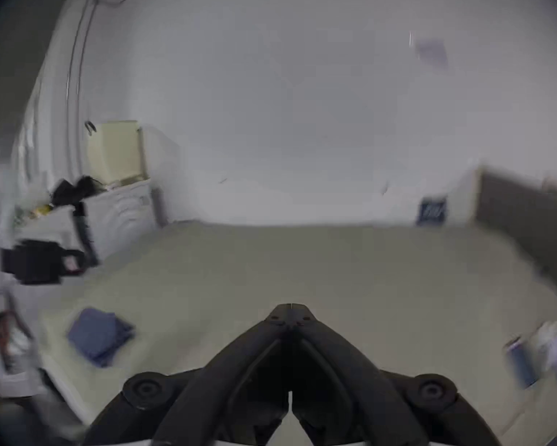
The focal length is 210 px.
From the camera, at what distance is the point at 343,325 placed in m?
0.453

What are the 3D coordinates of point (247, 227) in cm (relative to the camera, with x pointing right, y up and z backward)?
(-18.1, -2.9, -120.4)

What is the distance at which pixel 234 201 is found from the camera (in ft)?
4.260

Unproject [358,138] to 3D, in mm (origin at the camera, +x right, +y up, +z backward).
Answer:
(422, 450, -978)

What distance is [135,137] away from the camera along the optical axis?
127.4cm

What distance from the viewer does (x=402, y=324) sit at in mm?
411

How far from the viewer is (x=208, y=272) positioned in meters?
0.740

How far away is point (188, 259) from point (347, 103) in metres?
1.099

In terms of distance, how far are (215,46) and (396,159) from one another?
132.5 centimetres

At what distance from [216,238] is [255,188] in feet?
1.267

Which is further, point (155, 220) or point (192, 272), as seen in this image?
point (155, 220)

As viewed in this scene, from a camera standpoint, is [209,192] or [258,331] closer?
[258,331]

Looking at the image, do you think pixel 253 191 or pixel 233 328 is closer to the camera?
pixel 233 328

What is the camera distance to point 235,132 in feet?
3.775

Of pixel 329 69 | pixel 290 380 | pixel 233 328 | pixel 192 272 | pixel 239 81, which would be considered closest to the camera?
pixel 290 380

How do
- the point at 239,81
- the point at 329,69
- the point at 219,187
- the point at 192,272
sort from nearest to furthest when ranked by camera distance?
the point at 192,272 → the point at 329,69 → the point at 239,81 → the point at 219,187

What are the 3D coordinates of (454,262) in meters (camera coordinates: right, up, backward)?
(0.657, -0.155, -0.573)

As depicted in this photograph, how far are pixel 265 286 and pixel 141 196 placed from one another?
3.871ft

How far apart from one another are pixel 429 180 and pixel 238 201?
1.162m

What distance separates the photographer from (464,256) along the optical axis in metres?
0.581

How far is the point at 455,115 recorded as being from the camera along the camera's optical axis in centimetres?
75.3

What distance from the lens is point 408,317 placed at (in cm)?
42.5

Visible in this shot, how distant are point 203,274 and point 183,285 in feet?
0.304
